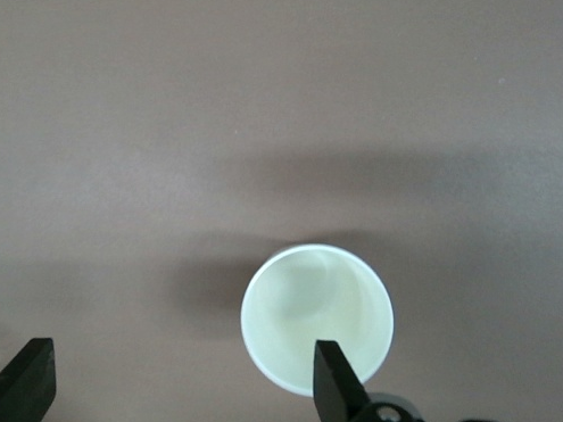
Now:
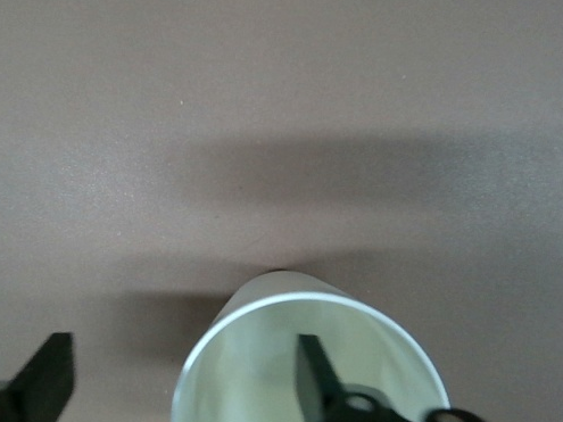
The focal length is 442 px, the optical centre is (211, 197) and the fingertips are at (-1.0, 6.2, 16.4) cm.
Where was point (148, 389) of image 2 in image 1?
[212, 322]
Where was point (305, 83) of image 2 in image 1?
[321, 118]
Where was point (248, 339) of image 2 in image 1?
[277, 287]
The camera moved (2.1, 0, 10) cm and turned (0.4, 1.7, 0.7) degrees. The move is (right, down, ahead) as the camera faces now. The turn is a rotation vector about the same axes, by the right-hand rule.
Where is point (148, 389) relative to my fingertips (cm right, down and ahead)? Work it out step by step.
Match in image 1: (212, 322)
Lens distortion: small
Corrected for the turn = (212, 322) rotated by (-0.4, -1.7, -0.7) degrees = (200, 325)
Parallax in y = 325 - 389 = -64 px
Pixels from centre = 325 - 197 = 128 px
Depth = (focal length · move down - pixels from centre · move ahead) / parallax = (442 · 0 - 128 · 10) / (-64) = (0 - 1280) / (-64) = -1280 / (-64) = 20.0 cm
Right of the camera = (x - centre x) · depth / focal length = (148 - 211) · 20.0 / 442 = -2.9 cm
Down from the camera = (y - centre y) · depth / focal length = (389 - 197) · 20.0 / 442 = 8.7 cm
Offset = (right, down, depth) - fingertips = (-2.9, 8.7, 20.0) - (-1.0, 6.2, 16.4) = (-1.9, 2.5, 3.6) cm
Would closing now pinch that exact spot? no
